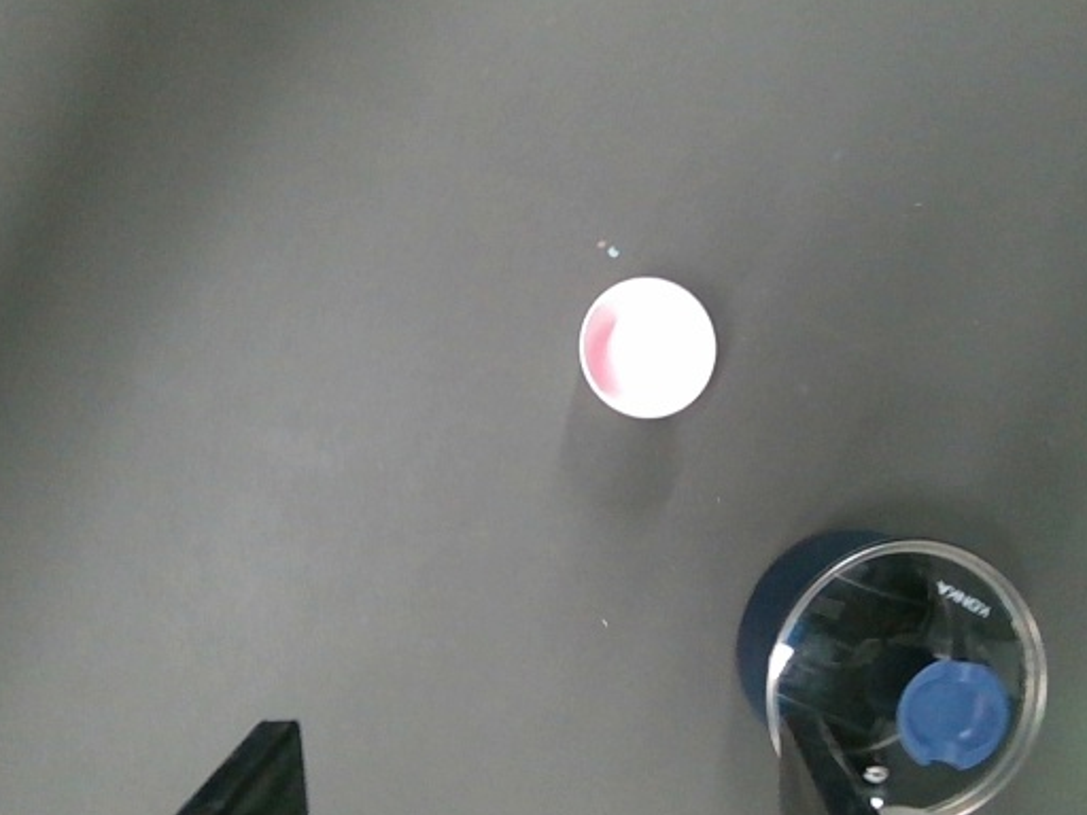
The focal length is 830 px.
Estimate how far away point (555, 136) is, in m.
0.516
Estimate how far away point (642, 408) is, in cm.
45.2
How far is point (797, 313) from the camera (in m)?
0.541
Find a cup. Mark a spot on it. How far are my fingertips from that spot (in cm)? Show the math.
Where the fingertips would meet: at (545, 771), depth ≈ 16.4 cm
Cup: at (650, 349), depth ≈ 45.5 cm
Ahead = object depth − fingertip depth = 45.5 − 16.4 = 29.1 cm
Right of the fingertips ≈ 4.0 cm
Down from the fingertips ≈ -12.4 cm
Distance = √(ahead² + right² + down²) = √(29.1² + 4.0² + (-12.4)²) = 31.9 cm
